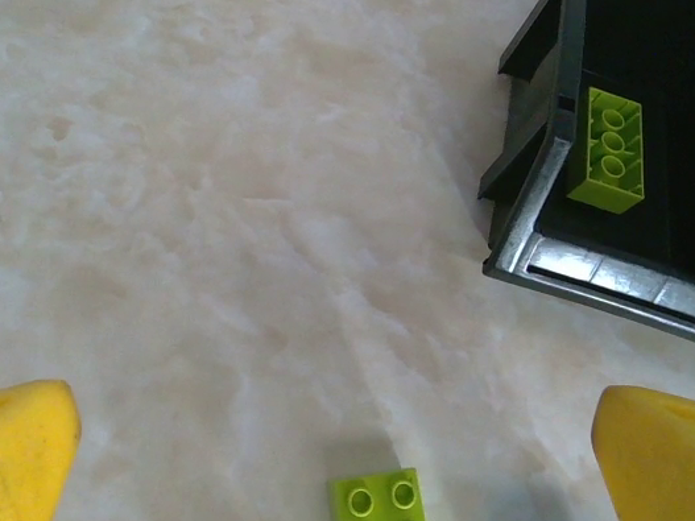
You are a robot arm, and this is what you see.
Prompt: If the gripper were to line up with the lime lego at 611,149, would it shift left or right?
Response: right

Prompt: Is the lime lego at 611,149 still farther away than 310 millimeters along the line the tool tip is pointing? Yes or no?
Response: No

